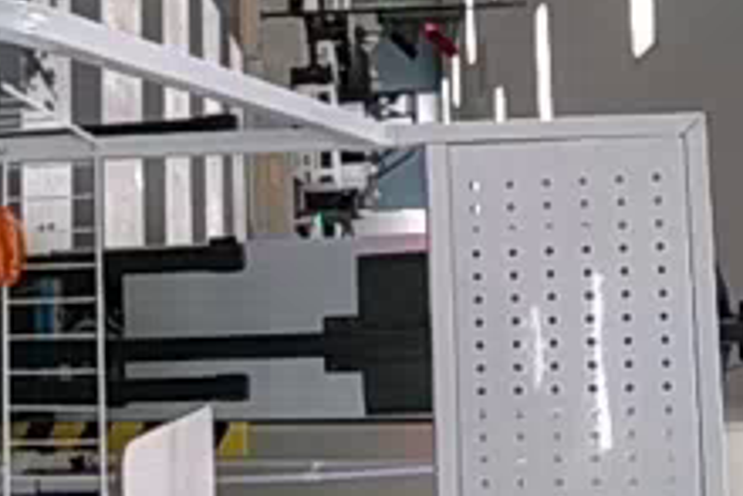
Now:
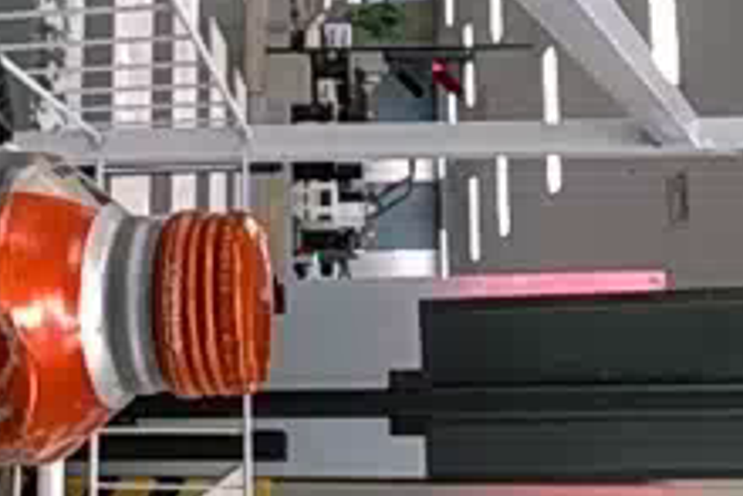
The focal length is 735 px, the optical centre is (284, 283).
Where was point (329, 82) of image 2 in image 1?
[327, 44]
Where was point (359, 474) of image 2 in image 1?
[327, 415]
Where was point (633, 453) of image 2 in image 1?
hidden
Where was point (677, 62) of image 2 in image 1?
[651, 19]
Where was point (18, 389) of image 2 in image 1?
out of view
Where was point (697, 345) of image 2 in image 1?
hidden
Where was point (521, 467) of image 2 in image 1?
hidden
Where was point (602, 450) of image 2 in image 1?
hidden
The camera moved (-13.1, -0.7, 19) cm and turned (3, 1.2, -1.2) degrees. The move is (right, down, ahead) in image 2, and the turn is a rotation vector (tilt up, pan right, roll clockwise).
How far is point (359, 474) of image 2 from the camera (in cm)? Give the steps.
Same point in image 1: (327, 415)
Lens distortion: small
Without the rotation = (327, 415) rotated by (-3, -1.2, 1.2) degrees = (309, 456)
Parallax in x = 309 - 359 = -50 px
Pixels from centre = 309 - 284 = 25 px
Depth = (focal length * move right - pixels from centre * move ahead) / parallax = (735 * (-13.1) - 25 * 19) / (-50) = (-9628.5 - 475) / (-50) = -10103.5 / (-50) = 202.1 cm
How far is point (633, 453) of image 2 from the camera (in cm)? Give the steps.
Same point in image 1: hidden, so can't triangulate
Estimated depth ≈ 122.9 cm
